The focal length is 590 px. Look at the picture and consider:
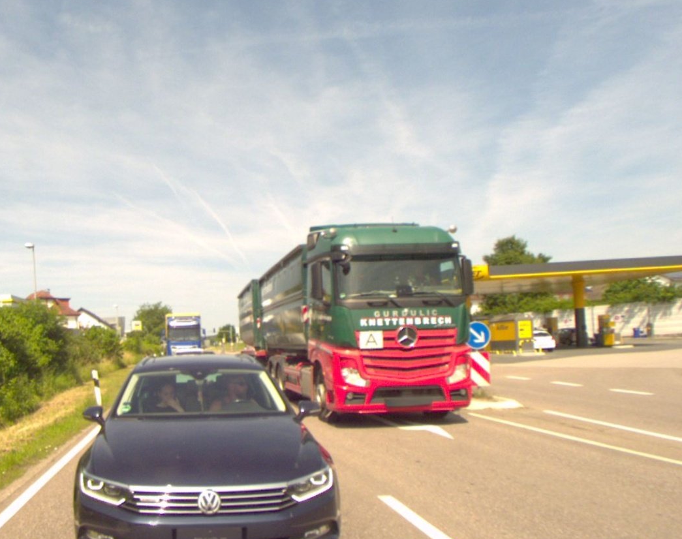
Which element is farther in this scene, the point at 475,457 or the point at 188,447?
the point at 475,457

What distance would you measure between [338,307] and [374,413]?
3.54 m

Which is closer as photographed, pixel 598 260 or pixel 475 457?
pixel 475 457

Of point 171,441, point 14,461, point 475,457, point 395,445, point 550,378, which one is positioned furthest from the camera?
point 550,378

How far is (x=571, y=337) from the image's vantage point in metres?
55.8

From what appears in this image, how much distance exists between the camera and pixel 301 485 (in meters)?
3.75

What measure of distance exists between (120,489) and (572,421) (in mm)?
10690

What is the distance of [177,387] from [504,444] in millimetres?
6317

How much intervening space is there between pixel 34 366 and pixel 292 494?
19.9 meters

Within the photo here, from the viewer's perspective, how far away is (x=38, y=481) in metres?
6.64

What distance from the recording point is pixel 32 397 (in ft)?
54.7

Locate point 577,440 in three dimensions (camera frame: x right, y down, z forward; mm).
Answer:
(3478, 2722, 10205)

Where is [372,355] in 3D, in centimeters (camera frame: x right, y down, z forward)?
(47, 166, 1176)

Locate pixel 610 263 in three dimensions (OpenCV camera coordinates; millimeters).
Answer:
(16804, 51, 45827)

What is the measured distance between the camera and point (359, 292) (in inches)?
506

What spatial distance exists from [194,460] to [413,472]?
4.50m

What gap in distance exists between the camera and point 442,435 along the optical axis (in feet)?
34.9

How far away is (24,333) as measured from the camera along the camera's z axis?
60.2ft

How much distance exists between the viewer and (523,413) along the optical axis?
13500 mm

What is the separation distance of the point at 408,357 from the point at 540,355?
31.3 metres

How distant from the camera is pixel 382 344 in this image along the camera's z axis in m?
13.6

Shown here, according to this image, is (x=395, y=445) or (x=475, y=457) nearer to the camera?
(x=475, y=457)

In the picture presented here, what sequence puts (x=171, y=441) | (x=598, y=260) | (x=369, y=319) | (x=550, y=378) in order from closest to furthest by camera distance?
(x=171, y=441) → (x=369, y=319) → (x=550, y=378) → (x=598, y=260)
